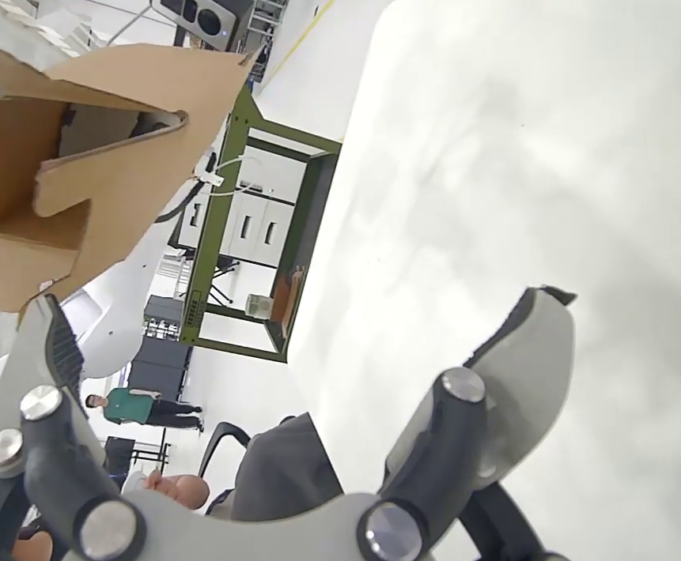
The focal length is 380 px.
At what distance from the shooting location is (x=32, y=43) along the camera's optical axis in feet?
14.175

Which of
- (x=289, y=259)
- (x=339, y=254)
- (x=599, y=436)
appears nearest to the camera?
(x=599, y=436)

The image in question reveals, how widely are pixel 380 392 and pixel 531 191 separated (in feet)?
0.776

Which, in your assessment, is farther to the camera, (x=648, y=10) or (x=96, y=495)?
(x=648, y=10)

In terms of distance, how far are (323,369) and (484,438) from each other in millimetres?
472

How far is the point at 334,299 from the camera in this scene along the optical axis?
548 mm

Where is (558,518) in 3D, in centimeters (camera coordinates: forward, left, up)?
(22.0, -12.0, -13.1)

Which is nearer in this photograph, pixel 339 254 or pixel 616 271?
pixel 616 271

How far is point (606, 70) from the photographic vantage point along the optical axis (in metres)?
0.239

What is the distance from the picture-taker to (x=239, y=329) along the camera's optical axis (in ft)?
9.151

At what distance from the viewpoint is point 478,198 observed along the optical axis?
32.4cm

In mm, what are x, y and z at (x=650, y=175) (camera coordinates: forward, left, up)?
(210, -160, 55)

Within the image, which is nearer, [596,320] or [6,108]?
[6,108]

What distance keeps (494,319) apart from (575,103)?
15.2cm

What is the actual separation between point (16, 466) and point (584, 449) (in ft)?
0.826

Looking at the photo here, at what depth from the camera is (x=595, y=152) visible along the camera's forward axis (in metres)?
0.240

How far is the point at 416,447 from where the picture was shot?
0.241ft

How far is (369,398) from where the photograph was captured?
1.382 ft

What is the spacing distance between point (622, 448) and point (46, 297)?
0.847 ft

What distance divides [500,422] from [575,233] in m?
0.201

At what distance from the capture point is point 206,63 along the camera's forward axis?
0.584 feet

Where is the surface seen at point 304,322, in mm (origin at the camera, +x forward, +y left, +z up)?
(636, 62, -71)

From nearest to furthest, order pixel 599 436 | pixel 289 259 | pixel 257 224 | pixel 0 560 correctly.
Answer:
1. pixel 0 560
2. pixel 599 436
3. pixel 289 259
4. pixel 257 224
